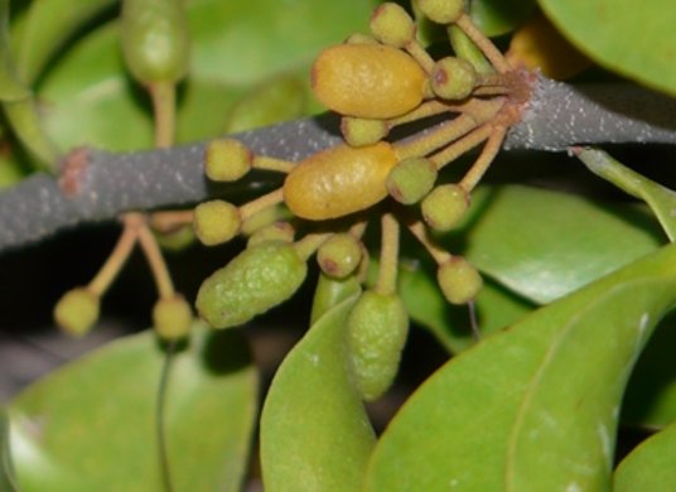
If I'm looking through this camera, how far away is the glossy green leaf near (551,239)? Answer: 6.5 inches.
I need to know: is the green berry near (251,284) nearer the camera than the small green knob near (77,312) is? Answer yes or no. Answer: Yes.
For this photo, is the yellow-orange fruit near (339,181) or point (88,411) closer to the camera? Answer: The yellow-orange fruit near (339,181).
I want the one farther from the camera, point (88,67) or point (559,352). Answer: Point (88,67).
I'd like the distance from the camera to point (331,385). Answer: 5.7 inches.
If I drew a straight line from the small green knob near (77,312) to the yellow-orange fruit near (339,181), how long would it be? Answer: 1.9 inches.
